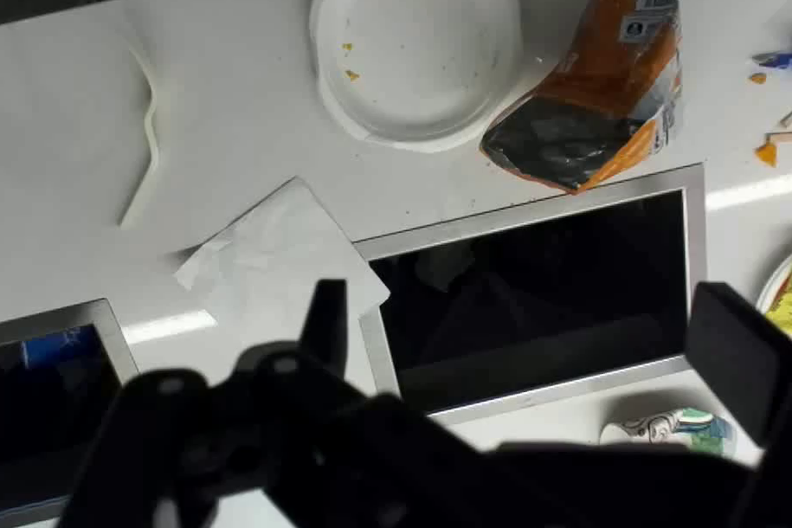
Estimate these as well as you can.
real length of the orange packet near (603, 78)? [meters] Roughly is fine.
0.14 meters
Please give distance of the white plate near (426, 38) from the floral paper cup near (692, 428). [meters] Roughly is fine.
0.39 meters
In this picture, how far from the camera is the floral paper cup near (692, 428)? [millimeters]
542 millimeters
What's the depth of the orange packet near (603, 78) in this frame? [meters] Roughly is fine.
0.35 meters
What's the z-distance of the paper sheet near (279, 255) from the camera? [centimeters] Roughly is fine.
49 centimeters
